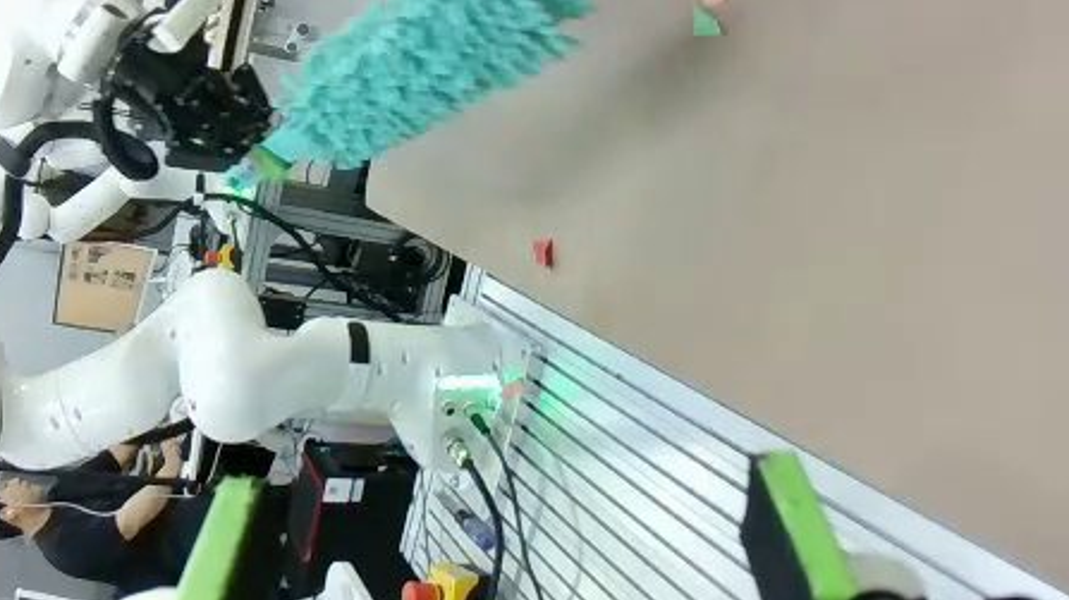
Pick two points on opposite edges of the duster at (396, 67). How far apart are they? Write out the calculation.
Physical span: about 9.9 cm
Edges: (366, 10), (429, 128)
Span in pixels = sqrt((429 - 366)^2 + (128 - 10)^2) = 134 px
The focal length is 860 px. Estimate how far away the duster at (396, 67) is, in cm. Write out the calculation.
Distance = focal length * physical span / span in pixels = 860 * 9.9 / 134 = 63.5 cm
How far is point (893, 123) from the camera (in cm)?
44.9
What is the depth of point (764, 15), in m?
0.554
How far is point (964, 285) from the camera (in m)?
0.395
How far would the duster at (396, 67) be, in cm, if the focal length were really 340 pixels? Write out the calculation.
Distance = focal length * physical span / span in pixels = 340 * 9.9 / 134 = 25.1 cm
